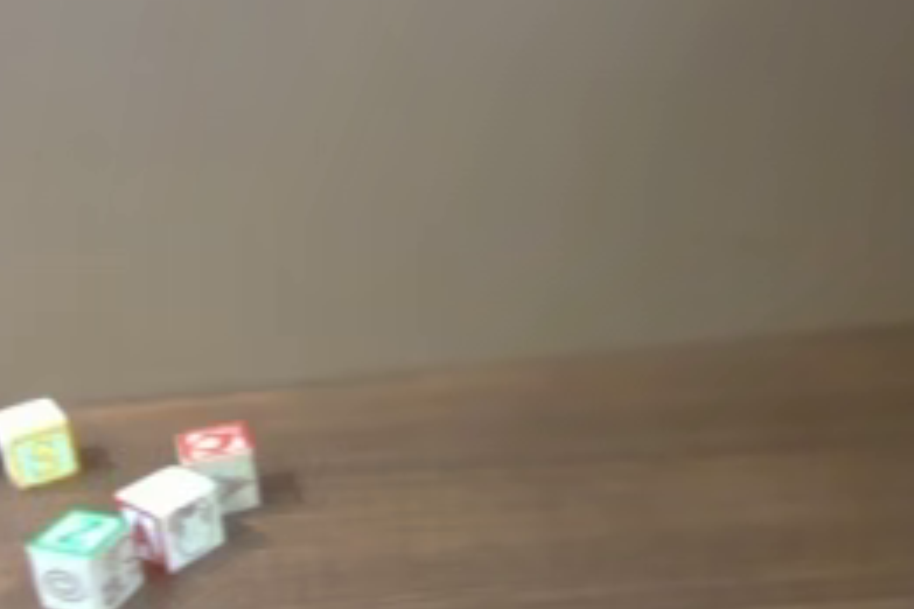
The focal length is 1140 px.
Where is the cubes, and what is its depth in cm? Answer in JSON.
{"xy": [82, 565], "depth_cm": 43.0}
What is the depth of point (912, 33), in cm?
58.1
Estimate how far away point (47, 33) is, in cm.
54.1
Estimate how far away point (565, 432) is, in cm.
55.5
